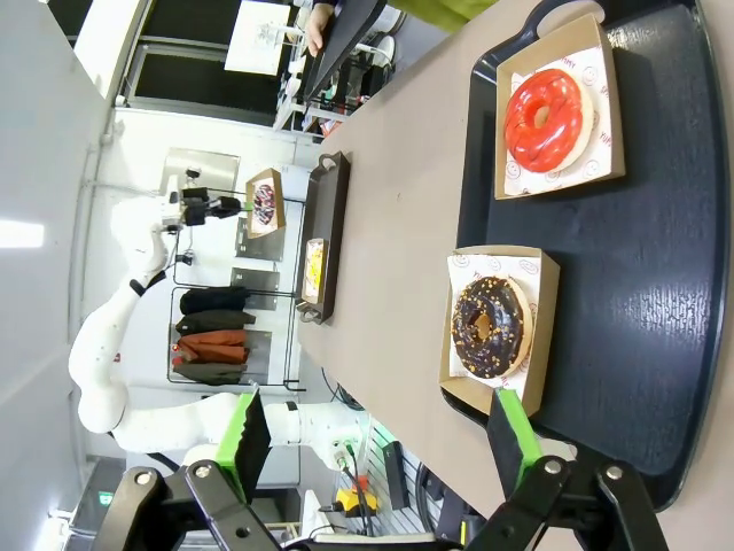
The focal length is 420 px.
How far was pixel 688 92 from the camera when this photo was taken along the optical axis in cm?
20.7

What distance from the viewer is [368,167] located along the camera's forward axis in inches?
30.55

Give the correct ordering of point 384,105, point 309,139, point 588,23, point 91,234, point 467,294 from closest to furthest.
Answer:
1. point 588,23
2. point 467,294
3. point 384,105
4. point 91,234
5. point 309,139

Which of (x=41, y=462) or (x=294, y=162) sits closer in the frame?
(x=41, y=462)

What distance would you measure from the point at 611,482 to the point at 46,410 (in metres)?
4.17

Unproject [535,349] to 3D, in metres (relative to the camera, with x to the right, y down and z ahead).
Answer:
(0.133, 0.052, 0.312)

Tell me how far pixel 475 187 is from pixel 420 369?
0.807ft

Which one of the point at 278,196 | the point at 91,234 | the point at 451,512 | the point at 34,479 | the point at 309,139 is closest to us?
the point at 451,512

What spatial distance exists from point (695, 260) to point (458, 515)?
1.920 ft

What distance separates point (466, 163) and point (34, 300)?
363.7 cm

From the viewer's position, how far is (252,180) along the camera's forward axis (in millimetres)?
924

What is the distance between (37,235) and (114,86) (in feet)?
6.61

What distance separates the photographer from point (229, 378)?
3.96 m

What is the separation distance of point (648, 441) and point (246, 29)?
3.81m

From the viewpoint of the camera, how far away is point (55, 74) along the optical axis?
2358mm

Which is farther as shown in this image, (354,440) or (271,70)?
(271,70)

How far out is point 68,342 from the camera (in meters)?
3.34

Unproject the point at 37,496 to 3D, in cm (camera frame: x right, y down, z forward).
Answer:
(-284.1, 181.4, 240.5)

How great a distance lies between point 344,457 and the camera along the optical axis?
39.57 inches

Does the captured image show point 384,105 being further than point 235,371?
No

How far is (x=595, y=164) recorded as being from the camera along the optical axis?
0.28 meters

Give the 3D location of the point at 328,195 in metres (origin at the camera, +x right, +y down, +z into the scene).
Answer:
(-0.097, -0.218, 0.999)

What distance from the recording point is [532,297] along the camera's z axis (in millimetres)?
321
